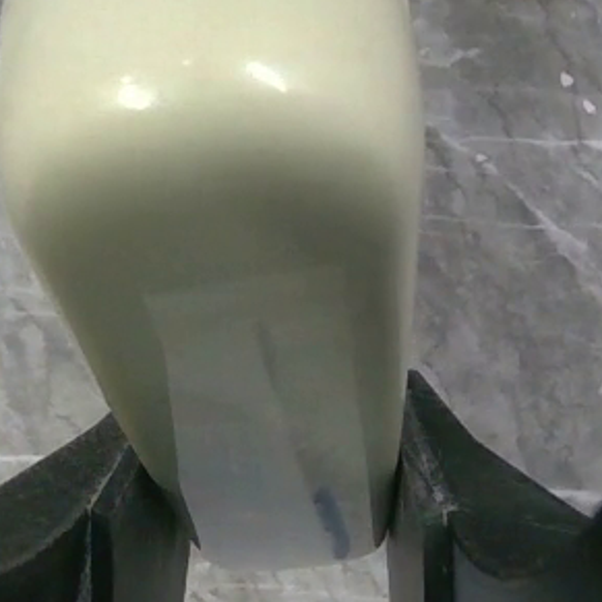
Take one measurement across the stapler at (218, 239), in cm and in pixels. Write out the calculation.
Physical size ≈ 2.6 cm
Opposite edges: (19, 239), (416, 239)
Size in pixels = 416 − 19 = 397 px
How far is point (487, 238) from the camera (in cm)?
26.8
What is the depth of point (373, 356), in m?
0.07
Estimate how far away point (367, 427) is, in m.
0.08
